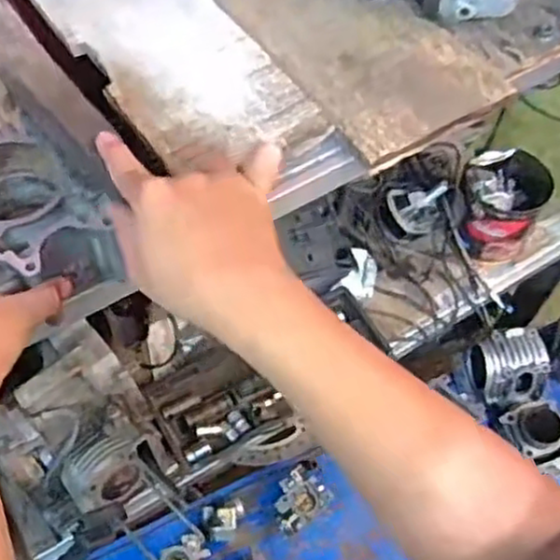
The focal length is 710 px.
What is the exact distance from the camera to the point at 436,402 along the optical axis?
41.1 cm

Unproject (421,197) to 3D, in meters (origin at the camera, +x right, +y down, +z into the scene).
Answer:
(0.237, -0.133, 1.210)

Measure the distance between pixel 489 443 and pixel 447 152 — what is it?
104.6cm

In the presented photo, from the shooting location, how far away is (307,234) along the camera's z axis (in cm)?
120.6

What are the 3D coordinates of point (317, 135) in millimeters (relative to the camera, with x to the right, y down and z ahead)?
(33, -125, 648)

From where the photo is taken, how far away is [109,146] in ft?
1.551

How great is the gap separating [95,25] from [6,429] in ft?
1.507

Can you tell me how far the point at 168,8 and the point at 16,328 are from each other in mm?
414

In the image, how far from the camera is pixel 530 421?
1.070m

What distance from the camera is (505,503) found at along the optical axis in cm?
38.7

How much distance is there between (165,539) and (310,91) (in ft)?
2.068

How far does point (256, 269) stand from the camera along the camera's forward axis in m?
0.403

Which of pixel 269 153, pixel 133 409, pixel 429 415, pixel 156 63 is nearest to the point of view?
pixel 429 415

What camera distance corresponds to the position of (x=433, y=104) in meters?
0.677

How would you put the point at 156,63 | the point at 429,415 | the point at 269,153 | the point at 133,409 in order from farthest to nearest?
the point at 133,409 > the point at 156,63 > the point at 269,153 > the point at 429,415

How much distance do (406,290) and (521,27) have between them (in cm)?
55.1

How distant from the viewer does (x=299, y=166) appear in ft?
2.161

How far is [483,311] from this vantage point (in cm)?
124.1

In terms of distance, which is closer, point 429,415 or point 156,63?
point 429,415

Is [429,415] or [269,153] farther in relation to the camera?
[269,153]

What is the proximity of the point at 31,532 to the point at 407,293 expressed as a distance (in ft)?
2.341

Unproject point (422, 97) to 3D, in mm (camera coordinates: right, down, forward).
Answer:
(132, -166, 681)
